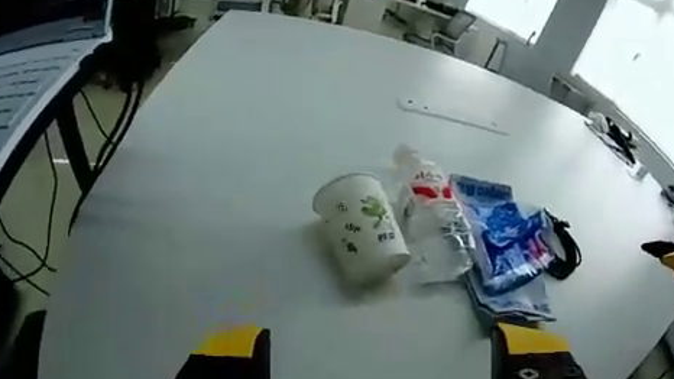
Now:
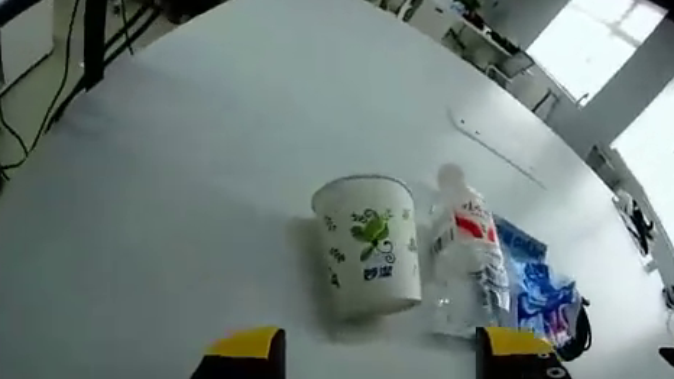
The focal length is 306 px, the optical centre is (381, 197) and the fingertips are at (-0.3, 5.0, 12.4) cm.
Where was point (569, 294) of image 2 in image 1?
[538, 221]
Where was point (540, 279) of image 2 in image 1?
[510, 216]
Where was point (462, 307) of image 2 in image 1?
[439, 256]
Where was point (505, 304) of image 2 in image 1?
[474, 243]
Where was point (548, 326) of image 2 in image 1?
[528, 253]
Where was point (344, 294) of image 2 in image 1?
[354, 269]
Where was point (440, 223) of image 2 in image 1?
[403, 196]
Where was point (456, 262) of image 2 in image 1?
[425, 223]
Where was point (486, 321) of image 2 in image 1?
[463, 263]
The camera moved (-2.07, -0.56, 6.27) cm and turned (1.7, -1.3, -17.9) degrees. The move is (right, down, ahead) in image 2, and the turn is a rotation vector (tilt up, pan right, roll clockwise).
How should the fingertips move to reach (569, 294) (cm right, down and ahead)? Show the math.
Same point in image 1: (538, 221)
Lens distortion: too large to triangulate
Depth ~ 27.9 cm
Right of the camera ~ 20.7 cm
Down from the camera ~ 10.7 cm
Offset = (right, down, depth) - fingertips = (20.7, 10.7, 27.9) - (-0.3, 5.0, 12.4) = (21.0, 5.7, 15.5) cm
Between the fingers? no
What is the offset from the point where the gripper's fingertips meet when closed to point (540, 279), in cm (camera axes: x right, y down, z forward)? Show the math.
Same point in image 1: (510, 216)
Lens distortion: too large to triangulate
Depth ~ 30.8 cm
Right of the camera ~ 18.2 cm
Down from the camera ~ 9.5 cm
Offset = (right, down, depth) - fingertips = (18.2, 9.5, 30.8) - (-0.3, 5.0, 12.4) = (18.5, 4.5, 18.4) cm
Between the fingers? no
